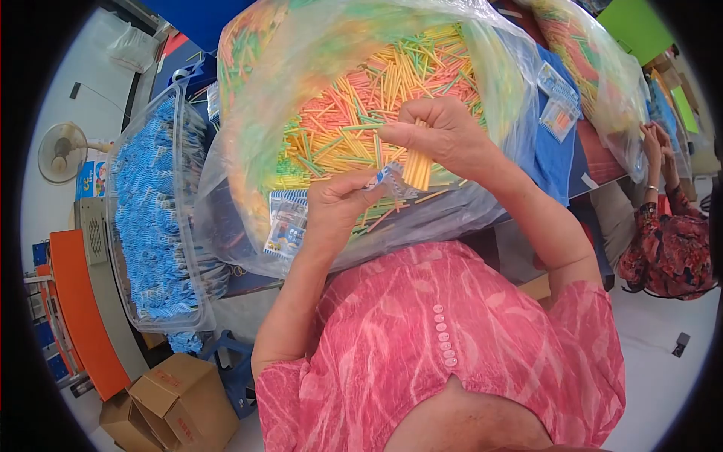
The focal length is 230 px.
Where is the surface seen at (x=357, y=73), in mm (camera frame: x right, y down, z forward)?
(-31, -260, 324)

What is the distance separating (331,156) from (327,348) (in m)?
0.278

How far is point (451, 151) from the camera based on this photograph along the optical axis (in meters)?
0.186

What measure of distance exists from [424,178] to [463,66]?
307 mm

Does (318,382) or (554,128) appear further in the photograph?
(554,128)

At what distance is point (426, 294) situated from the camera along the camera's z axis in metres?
0.269

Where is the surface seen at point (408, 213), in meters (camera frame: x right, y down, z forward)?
(0.052, -0.025, 0.375)

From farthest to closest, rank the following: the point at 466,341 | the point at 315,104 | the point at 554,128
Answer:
the point at 554,128 → the point at 315,104 → the point at 466,341

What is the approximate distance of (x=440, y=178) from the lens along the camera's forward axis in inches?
14.53

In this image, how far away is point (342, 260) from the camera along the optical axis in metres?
0.349

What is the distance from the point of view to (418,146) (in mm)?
191

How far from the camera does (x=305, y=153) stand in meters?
0.345

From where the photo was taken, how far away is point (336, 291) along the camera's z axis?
0.342 metres

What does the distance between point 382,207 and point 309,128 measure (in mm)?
173

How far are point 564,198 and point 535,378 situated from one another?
1.306 feet

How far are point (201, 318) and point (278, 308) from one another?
0.134 m

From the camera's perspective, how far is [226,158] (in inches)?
8.93

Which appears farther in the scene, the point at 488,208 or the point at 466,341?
the point at 488,208

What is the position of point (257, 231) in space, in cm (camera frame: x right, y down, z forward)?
(-20.1, 0.4, 35.9)

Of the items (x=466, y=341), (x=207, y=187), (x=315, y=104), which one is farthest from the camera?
(x=315, y=104)

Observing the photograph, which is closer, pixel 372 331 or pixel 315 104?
pixel 372 331

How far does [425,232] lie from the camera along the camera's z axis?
0.353 metres

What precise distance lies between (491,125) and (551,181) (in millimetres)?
178
